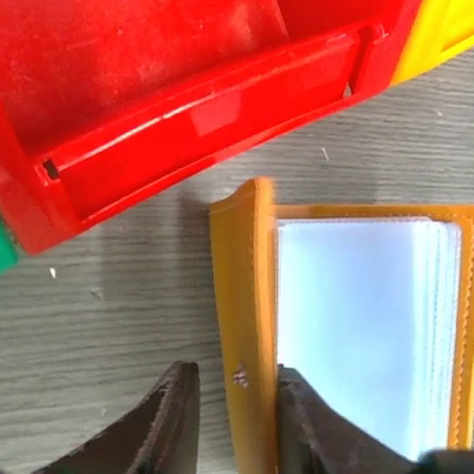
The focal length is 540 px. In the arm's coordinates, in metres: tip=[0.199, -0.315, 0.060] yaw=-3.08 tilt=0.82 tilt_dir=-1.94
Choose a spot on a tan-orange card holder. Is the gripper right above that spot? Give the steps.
Tan-orange card holder: at (244, 236)
Going straight down, the gripper lands at: (235, 380)
Offset right in the image ≈ 0.001 m
Offset up in the image ≈ 0.039 m
Image right, in the arm's axes = (cos(yaw), sin(yaw)) = (cos(-3.08), sin(-3.08)) = (-0.998, -0.062)
Image up, in the arm's axes = (-sin(yaw), cos(yaw)) = (0.062, -0.998)
Move = offset right * image right + offset up * image up = 0.001 * (-0.998, -0.062) + 0.039 * (0.062, -0.998) = (0.001, -0.039) m
Goal = tip + move = (0.199, -0.315) + (0.001, -0.039) = (0.200, -0.354) m
Distance to move = sqrt(0.001^2 + (-0.039)^2) = 0.039 m
Lined up (within 0.02 m)? 0.039 >= 0.02, so no
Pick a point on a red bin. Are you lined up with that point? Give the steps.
Red bin: at (83, 94)
Going straight down, the gripper lands at: (235, 380)
Offset right in the image ≈ -0.032 m
Offset up in the image ≈ 0.080 m
Image right, in the arm's axes = (cos(yaw), sin(yaw)) = (cos(-3.08), sin(-3.08)) = (-0.998, -0.062)
Image up, in the arm's axes = (-sin(yaw), cos(yaw)) = (0.062, -0.998)
Move = offset right * image right + offset up * image up = -0.032 * (-0.998, -0.062) + 0.080 * (0.062, -0.998) = (0.037, -0.078) m
Goal = tip + move = (0.199, -0.315) + (0.037, -0.078) = (0.236, -0.393) m
Distance to move = sqrt(0.037^2 + (-0.078)^2) = 0.086 m
Lined up (within 0.02 m)? 0.086 >= 0.02, so no
